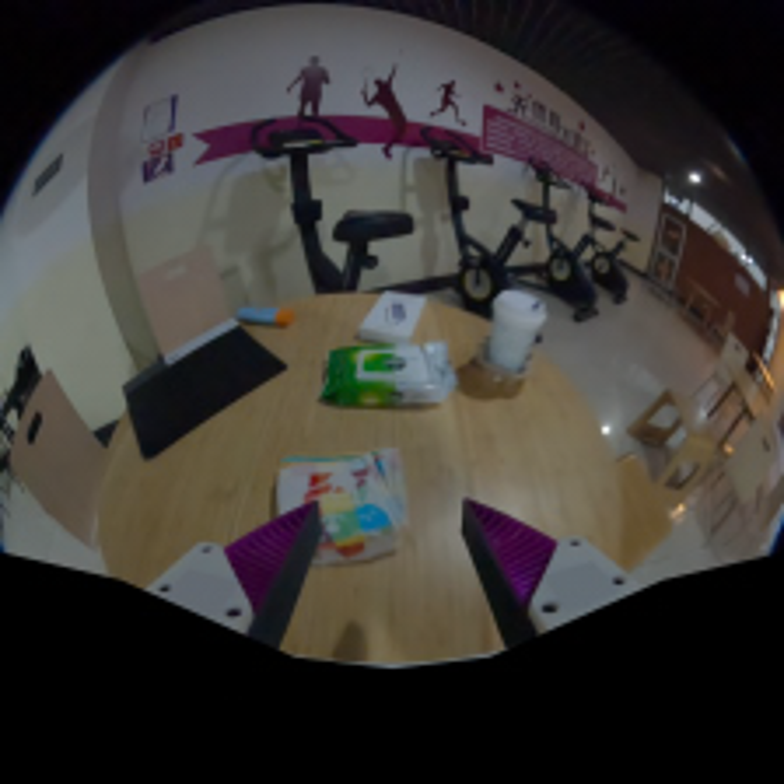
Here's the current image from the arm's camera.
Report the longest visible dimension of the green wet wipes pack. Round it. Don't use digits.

twenty-one centimetres

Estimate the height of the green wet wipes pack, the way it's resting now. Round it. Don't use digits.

five centimetres

